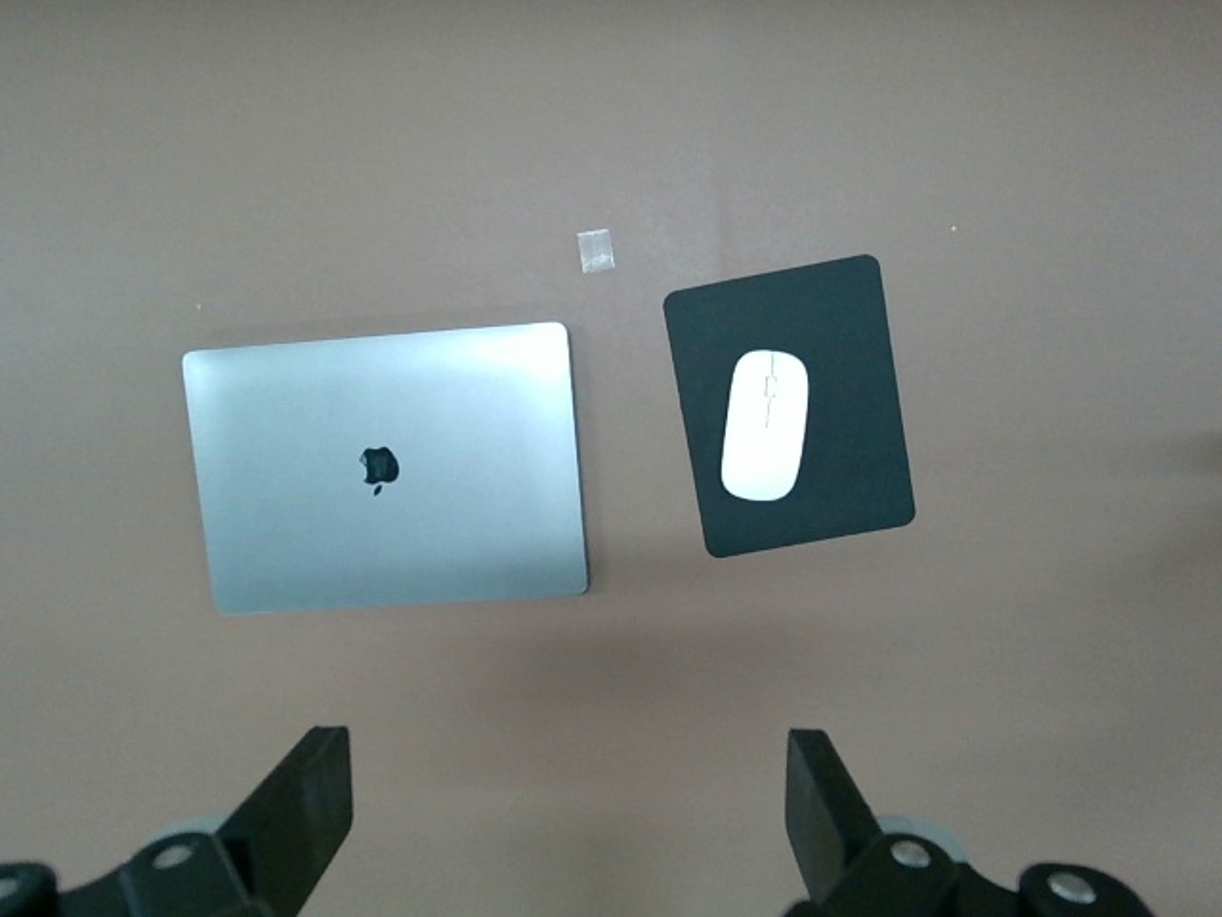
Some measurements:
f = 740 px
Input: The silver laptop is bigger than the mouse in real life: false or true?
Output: True.
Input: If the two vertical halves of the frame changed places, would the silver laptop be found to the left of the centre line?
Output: No.
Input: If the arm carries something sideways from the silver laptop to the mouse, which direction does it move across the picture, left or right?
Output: Right.
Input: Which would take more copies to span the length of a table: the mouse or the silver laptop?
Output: The mouse.
